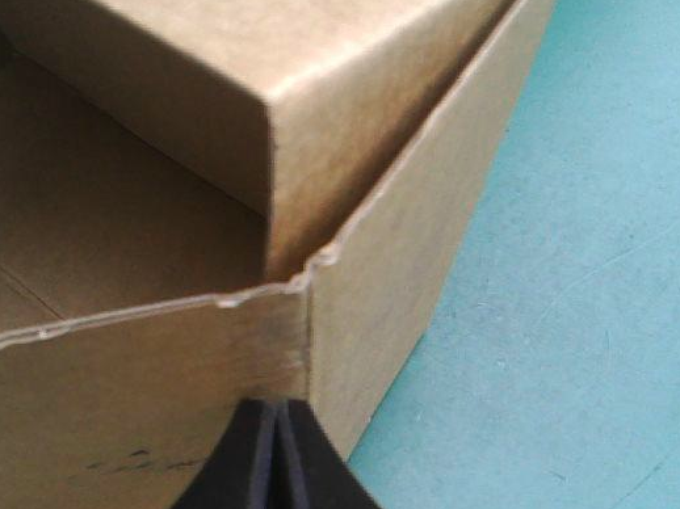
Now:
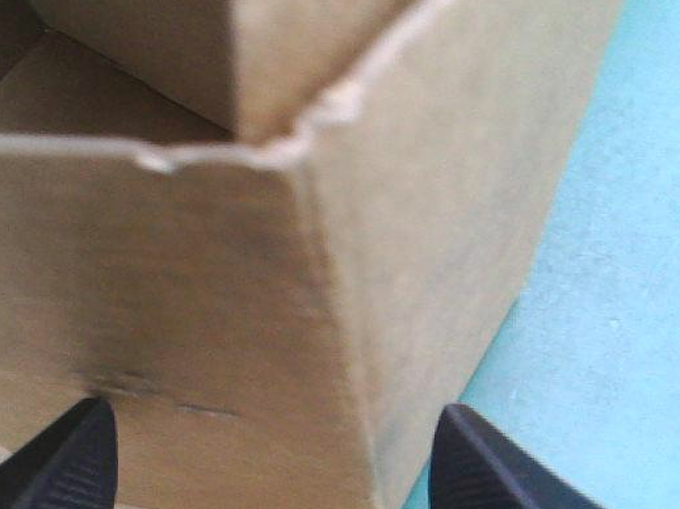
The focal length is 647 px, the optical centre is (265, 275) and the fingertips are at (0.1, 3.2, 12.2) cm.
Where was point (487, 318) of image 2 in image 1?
[398, 353]
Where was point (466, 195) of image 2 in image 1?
[390, 280]
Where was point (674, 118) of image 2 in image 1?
[560, 198]
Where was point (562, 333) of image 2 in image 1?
[460, 369]
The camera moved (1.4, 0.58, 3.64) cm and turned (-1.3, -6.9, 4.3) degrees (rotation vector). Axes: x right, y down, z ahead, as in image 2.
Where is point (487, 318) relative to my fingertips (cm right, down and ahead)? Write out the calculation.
Same point in image 1: (398, 353)
Lens distortion: small
With the camera's turn undone = (398, 353) rotated by (1.3, 6.9, -4.3) degrees = (486, 327)
Parallax in y = 327 - 318 = 9 px, too small to triangulate
Estimated depth ≈ 18.9 cm
Right of the camera = (x - centre x) · depth / focal length = (487 - 265) · 18.9 / 647 = 6.5 cm
Down from the camera = (y - centre y) · depth / focal length = (318 - 275) · 18.9 / 647 = 1.3 cm
From the fingertips = (right, down, depth) - fingertips = (6.5, 1.3, 18.9) - (0.1, 3.2, 12.2) = (6.4, -1.9, 6.7) cm
Between the fingers? no
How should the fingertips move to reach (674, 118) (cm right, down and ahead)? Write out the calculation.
Same point in image 1: (560, 198)
Lens distortion: small
With the camera's turn undone = (560, 198) rotated by (1.3, 6.9, -4.3) degrees = (653, 151)
Parallax in y = 151 - 118 = 33 px
Pixels from centre = 151 - 275 = -124 px
Depth = (focal length · move down - pixels from centre · move ahead) / parallax = (647 · 0.58 - (-124) · 3.64) / 33 = (375.26 - (-451.36)) / 33 = 826.62 / 33 = 25.0 cm
Right of the camera ≈ 15.6 cm
Down from the camera ≈ -6.0 cm
From the fingertips = (right, down, depth) - fingertips = (15.6, -6.0, 25.0) - (0.1, 3.2, 12.2) = (15.5, -9.2, 12.8) cm
Between the fingers? no
